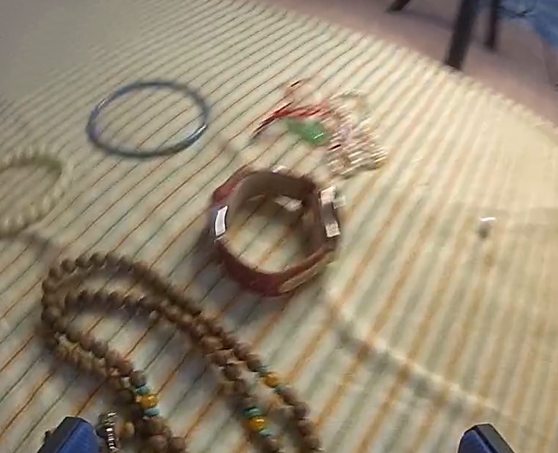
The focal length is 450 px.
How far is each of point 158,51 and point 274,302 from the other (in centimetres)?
21.5

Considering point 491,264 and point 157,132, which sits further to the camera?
point 157,132

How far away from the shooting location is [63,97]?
0.260 meters

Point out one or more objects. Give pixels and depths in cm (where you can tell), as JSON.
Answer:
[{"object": "long brown wooden bead necklace", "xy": [195, 443]}, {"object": "bangle", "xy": [150, 120]}, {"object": "cream bracelet", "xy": [16, 196]}, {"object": "watch", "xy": [277, 230], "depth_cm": 21.1}]

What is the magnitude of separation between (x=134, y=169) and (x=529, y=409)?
8.82 inches

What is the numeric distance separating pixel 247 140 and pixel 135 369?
0.140 meters

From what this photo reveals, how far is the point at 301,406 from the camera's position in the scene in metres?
0.154

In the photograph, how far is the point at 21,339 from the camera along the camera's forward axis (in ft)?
0.526

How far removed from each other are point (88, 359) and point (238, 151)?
13.4 centimetres

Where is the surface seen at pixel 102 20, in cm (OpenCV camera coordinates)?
(-14.3, -17.7, 33.2)

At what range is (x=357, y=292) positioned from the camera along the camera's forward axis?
0.196 meters

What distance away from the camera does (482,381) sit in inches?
6.92

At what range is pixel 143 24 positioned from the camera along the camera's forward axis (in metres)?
0.331

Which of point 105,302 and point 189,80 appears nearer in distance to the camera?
point 105,302

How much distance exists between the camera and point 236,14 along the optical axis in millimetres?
359

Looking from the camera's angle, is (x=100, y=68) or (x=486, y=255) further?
(x=100, y=68)

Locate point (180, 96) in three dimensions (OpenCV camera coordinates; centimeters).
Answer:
(-6.0, -8.2, 26.8)

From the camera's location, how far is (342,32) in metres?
0.351
